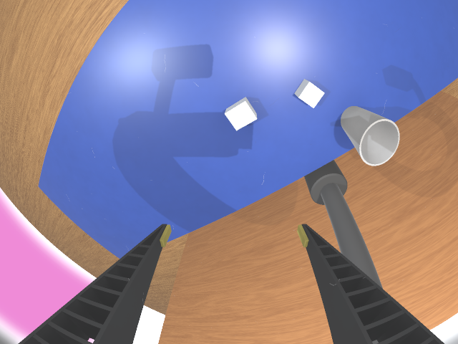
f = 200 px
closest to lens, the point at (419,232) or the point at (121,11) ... the point at (121,11)
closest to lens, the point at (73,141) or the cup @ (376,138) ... the cup @ (376,138)
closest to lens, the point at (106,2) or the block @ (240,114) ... the block @ (240,114)
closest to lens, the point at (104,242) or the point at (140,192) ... the point at (140,192)
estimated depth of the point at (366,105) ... 30.3cm
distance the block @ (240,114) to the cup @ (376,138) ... 24.8cm
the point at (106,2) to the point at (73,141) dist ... 99.8cm
